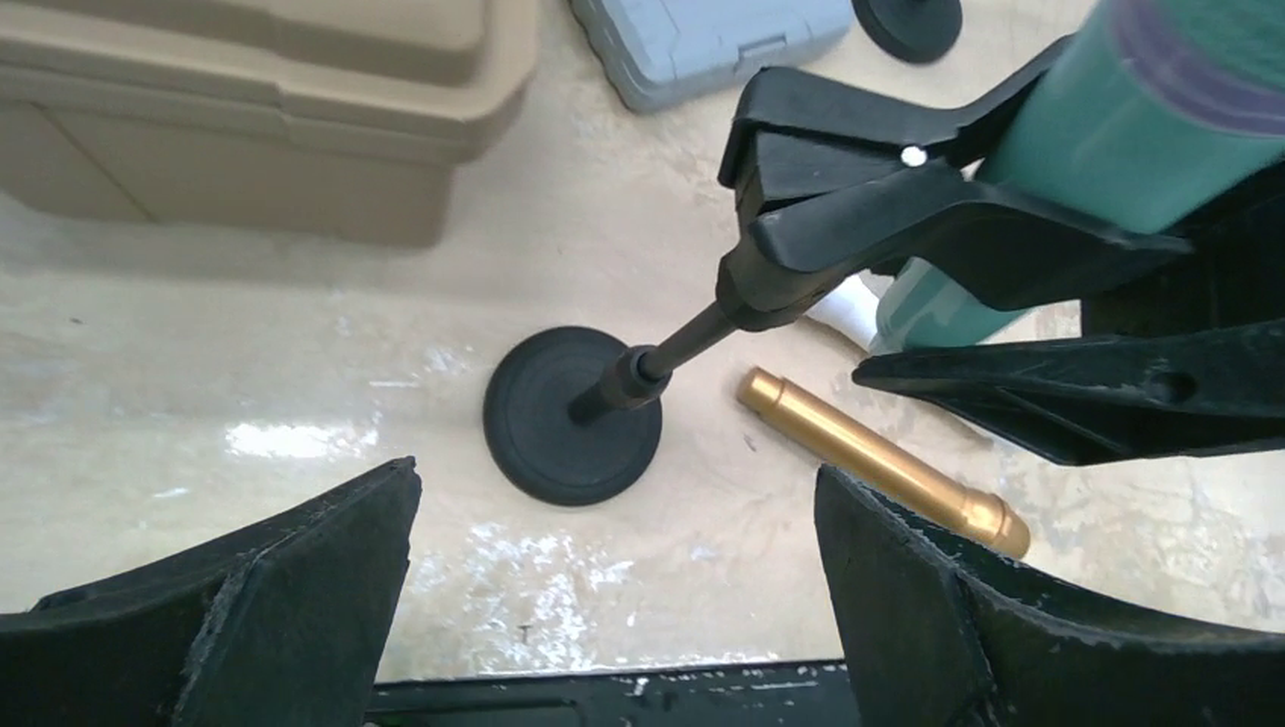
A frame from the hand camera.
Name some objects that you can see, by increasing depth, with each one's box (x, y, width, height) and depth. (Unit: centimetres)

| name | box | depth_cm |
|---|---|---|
| teal cylindrical container | [873, 0, 412, 353] | 9.1 |
| beige plastic box | [0, 0, 539, 244] | 21.4 |
| black round disc | [483, 327, 179, 179] | 38.1 |
| gold metal tube | [738, 368, 292, 191] | 43.0 |

